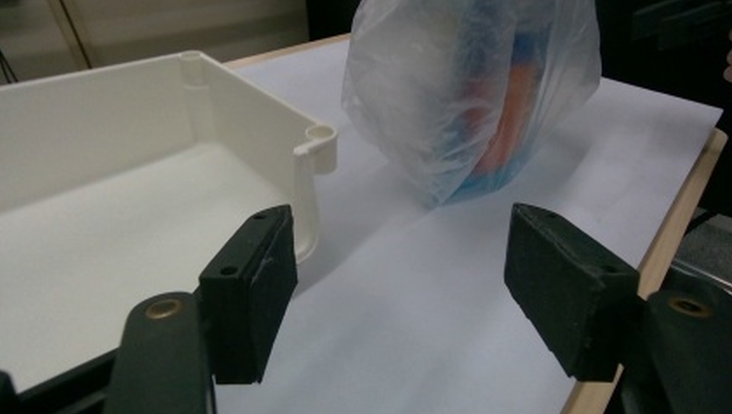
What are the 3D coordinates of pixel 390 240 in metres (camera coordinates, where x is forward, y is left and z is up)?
(0.275, -0.018, -0.025)

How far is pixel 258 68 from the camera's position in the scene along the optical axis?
0.51 meters

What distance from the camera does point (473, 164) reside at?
0.27 m

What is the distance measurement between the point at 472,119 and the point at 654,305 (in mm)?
200

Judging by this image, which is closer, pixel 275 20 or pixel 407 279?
pixel 407 279

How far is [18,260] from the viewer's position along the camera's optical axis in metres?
0.24

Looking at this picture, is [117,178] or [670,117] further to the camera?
[670,117]

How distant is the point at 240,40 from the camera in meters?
1.70

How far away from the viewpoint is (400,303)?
0.23m

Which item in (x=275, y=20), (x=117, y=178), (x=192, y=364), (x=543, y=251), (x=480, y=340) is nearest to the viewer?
(x=192, y=364)

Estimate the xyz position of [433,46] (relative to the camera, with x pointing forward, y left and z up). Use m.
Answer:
(0.220, -0.040, 0.094)

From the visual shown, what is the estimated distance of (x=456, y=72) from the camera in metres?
0.23

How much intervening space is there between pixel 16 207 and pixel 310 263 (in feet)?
0.74

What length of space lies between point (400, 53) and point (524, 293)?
0.608ft

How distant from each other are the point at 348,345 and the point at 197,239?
0.440ft

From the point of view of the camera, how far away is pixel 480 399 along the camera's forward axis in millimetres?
192

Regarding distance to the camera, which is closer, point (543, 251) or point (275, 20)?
point (543, 251)

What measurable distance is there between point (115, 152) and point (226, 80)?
0.11 meters

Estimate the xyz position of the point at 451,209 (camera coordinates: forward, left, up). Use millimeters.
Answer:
(305, -69, -2)

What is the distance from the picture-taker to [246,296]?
0.07 metres

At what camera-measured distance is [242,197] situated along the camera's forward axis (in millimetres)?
301

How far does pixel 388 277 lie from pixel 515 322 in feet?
0.27

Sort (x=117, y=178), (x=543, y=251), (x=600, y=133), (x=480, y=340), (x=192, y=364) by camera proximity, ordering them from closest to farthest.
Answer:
(x=192, y=364) < (x=543, y=251) < (x=480, y=340) < (x=117, y=178) < (x=600, y=133)
